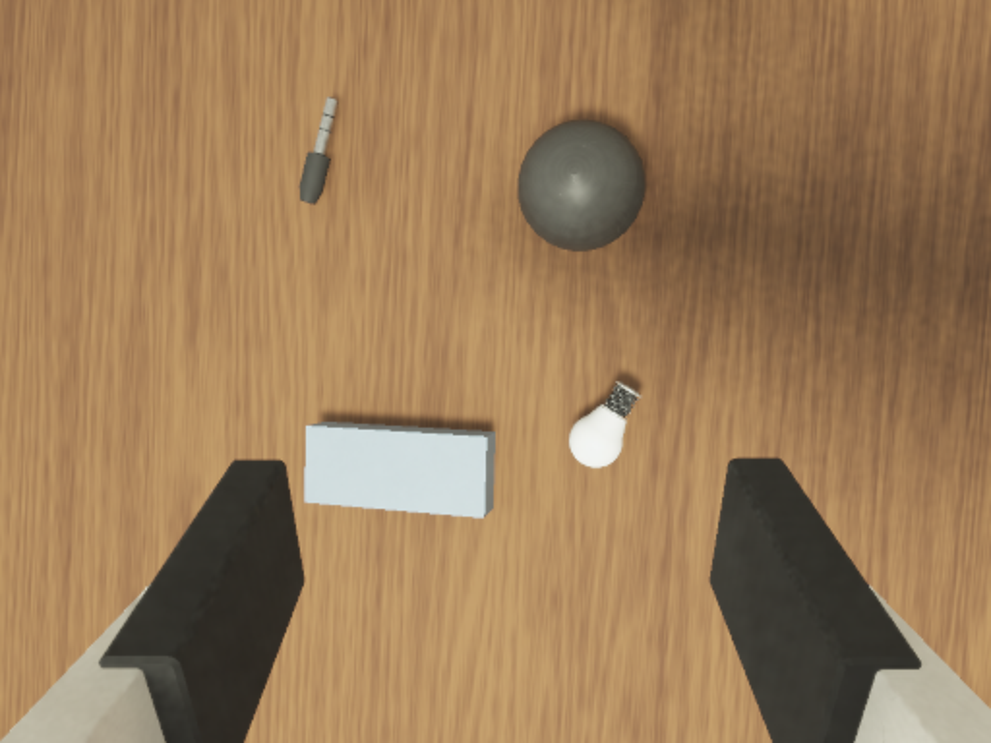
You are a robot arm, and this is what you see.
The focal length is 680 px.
Where does the plug sit, left or right, with respect to the gripper?
[a] right
[b] left
Answer:
[b]
What's the distance between the gripper's fingertips and the ball?
[a] 200 mm
[b] 300 mm
[c] 133 mm
[d] 89 mm
Answer:
[a]
Is the closest approach of the TCP's axis to the bulb within 40 mm?
[a] No
[b] Yes
Answer:
[a]
fingertips—the block distance?
[a] 381 mm
[b] 90 mm
[c] 145 mm
[d] 235 mm
Answer:
[d]
How far apart sideways are the gripper tips and pixel x=239, y=72, and in what direction?
[a] left 144 mm
[b] right 144 mm
Answer:
[a]
Does pixel x=190, y=409 lie closer than 200 mm to the tips of the claw?
[a] Yes
[b] No
Answer:
[b]
The plug — depth?
[a] 164 mm
[b] 348 mm
Answer:
[b]
